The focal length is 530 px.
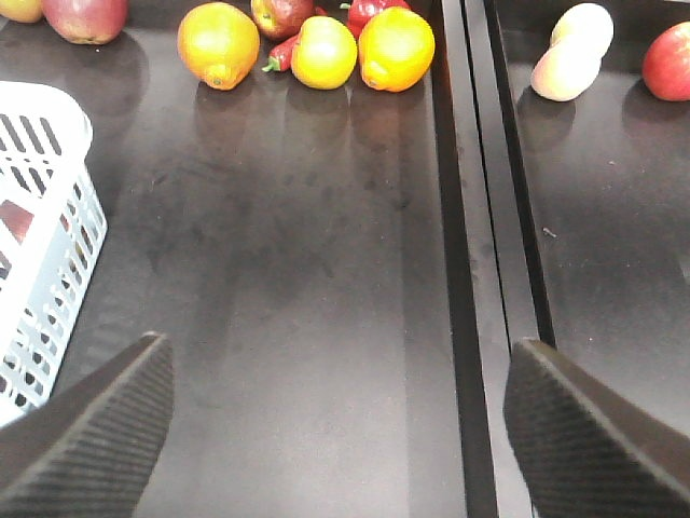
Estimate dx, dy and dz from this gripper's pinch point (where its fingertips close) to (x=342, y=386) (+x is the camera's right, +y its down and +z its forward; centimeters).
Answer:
(-0.6, 9.6, 33.8)

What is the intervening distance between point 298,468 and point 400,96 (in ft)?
1.453

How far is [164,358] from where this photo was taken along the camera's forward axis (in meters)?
0.112

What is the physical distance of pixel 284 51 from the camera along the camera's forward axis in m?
0.652

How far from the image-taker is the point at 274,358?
466mm

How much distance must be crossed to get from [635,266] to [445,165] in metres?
0.215

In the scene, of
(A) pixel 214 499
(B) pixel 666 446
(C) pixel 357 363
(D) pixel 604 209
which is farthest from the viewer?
(D) pixel 604 209

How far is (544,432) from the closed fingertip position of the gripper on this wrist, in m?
0.042

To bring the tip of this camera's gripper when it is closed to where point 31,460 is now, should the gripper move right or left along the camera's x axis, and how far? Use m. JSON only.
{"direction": "left", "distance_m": 0.040}

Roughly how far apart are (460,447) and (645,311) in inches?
9.06

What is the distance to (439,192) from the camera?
58.4cm

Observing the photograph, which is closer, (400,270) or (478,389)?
(478,389)

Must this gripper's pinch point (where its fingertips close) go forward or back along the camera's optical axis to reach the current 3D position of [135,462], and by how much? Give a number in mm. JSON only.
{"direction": "back", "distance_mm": 21}

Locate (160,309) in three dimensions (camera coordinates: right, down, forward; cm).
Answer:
(-16.9, 6.2, 48.2)

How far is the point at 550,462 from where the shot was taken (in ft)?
0.329

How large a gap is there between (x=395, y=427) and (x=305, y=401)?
0.253ft

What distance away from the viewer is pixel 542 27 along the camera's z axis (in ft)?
2.441

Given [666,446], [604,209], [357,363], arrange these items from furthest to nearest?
1. [604,209]
2. [357,363]
3. [666,446]

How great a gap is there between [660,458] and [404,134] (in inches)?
22.68

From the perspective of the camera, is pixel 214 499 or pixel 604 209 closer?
pixel 214 499

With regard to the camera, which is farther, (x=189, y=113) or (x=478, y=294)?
(x=189, y=113)

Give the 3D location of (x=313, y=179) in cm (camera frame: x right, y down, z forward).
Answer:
(-3.8, -6.6, 58.1)

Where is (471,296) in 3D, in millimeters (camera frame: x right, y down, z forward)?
(102, 47, 447)

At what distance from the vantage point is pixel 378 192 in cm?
57.8

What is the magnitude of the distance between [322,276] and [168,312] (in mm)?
144

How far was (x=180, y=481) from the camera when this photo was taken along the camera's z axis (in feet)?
1.344

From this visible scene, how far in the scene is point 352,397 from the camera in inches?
17.88
